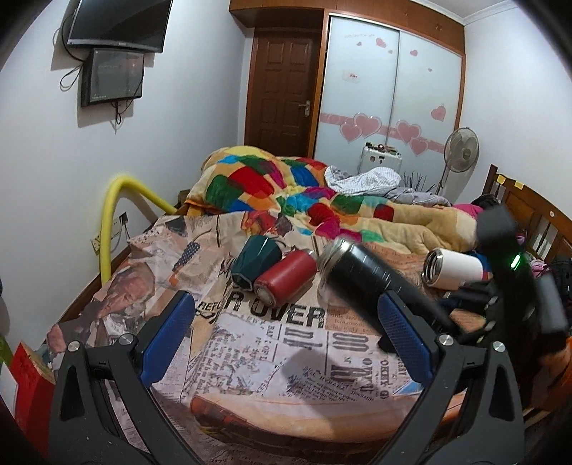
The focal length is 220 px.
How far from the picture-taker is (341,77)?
1.734m

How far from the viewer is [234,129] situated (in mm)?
2631

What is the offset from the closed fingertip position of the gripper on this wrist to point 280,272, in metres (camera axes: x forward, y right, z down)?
(0.221, -0.010, 0.032)

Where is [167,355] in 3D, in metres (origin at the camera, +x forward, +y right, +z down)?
(0.072, -0.051, 0.053)

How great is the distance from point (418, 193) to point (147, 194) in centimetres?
153.2

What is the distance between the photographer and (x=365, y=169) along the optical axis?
183.2 cm

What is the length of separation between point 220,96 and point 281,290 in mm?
2402

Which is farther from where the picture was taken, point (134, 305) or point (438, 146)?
point (438, 146)

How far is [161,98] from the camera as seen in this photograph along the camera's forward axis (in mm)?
1145

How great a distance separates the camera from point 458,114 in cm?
157.3

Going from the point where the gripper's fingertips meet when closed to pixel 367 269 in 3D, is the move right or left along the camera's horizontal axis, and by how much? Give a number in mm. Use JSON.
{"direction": "right", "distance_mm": 75}

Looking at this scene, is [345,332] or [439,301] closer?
[439,301]

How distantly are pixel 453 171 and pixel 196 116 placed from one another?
7.836 ft

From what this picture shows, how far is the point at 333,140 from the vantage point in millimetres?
2079

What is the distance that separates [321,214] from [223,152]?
0.588 metres

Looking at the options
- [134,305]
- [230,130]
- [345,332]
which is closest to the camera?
[345,332]

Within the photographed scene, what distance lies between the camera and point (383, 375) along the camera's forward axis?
9.84 inches

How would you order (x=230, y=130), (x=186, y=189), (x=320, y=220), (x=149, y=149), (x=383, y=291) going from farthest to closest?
(x=230, y=130) → (x=186, y=189) → (x=149, y=149) → (x=320, y=220) → (x=383, y=291)

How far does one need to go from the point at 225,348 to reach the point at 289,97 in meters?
2.846

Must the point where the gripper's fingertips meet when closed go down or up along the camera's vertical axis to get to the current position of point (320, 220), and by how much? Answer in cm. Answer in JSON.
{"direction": "up", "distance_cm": 7.0}

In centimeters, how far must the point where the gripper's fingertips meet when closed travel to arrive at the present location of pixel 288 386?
20.6

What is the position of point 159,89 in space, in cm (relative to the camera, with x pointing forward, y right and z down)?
(109.2, -87.0, -96.9)

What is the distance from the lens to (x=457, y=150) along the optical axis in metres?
1.348

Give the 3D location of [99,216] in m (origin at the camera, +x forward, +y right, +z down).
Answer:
(0.881, -1.026, -0.075)

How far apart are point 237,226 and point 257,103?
8.226 ft

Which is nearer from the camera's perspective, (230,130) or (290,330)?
(290,330)

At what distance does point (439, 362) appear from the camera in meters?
0.055
